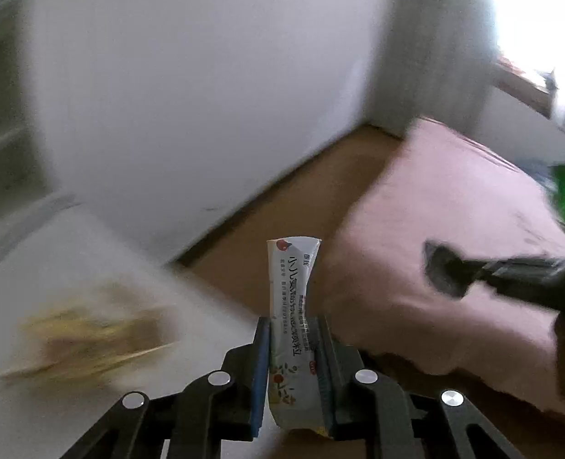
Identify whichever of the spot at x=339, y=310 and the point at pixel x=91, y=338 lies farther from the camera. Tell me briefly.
The spot at x=339, y=310.

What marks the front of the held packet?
Grey print and small red patches

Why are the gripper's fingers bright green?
The gripper's fingers are black, not bright green.

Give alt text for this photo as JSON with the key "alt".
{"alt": "A black gripper holding a slim, pale printed packet beside a white surface, with a bed-like pink area blurred behind"}

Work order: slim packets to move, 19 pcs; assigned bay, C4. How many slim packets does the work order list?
The work order lists 19 pcs of slim packets.

